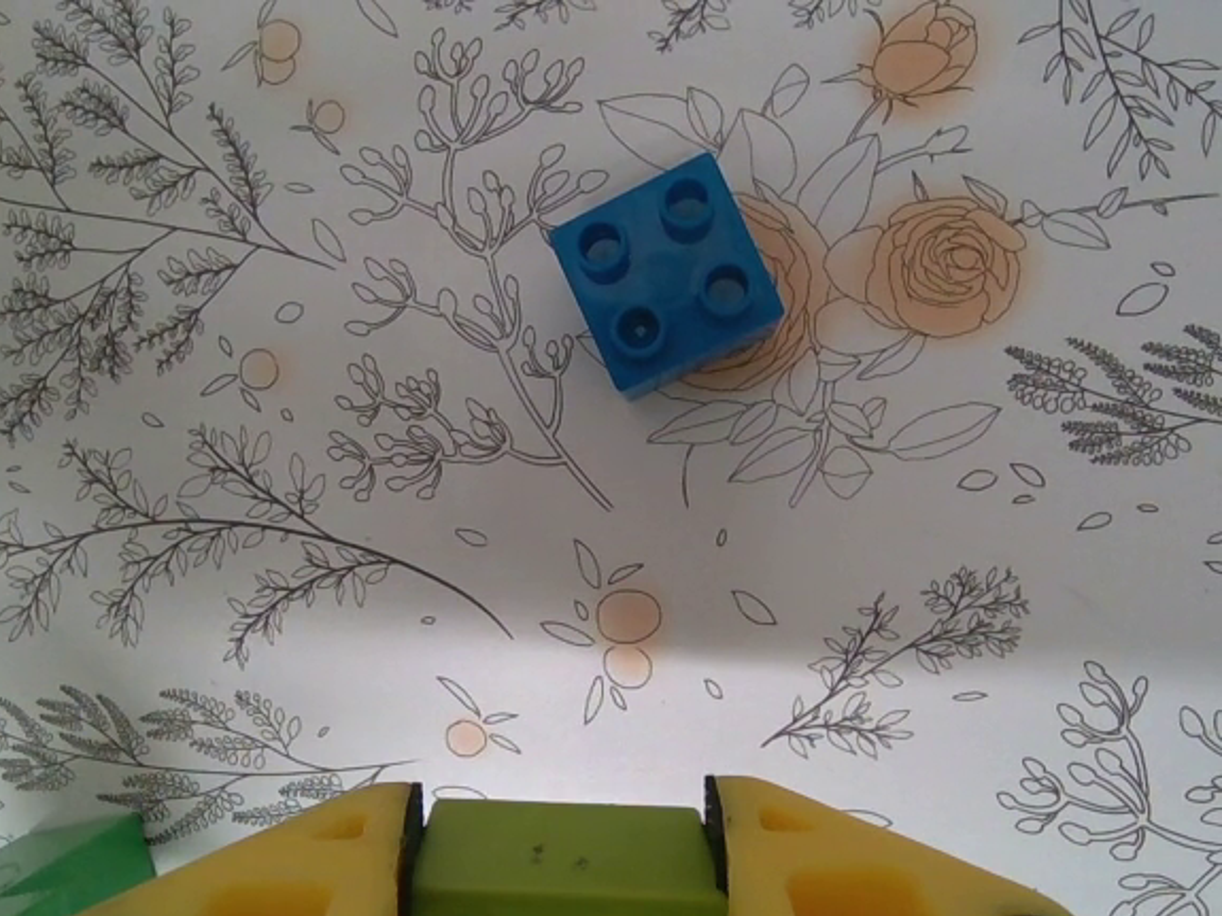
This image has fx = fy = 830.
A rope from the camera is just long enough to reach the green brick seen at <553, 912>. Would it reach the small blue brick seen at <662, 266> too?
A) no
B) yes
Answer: A
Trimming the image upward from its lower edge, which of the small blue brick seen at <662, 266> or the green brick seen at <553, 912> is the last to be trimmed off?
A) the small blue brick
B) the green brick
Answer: A
